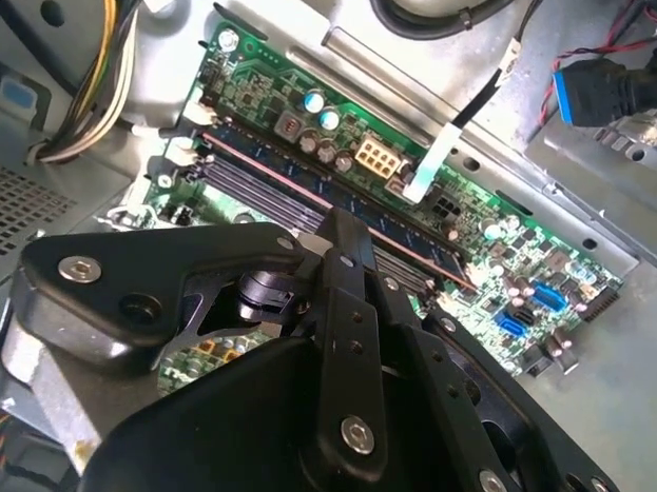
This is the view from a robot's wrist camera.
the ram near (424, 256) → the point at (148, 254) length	13 centimeters
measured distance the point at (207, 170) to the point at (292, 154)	4 centimeters
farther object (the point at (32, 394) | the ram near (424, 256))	the ram near (424, 256)
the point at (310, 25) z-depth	17 centimeters
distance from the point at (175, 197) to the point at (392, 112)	11 centimeters
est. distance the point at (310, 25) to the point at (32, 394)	16 centimeters
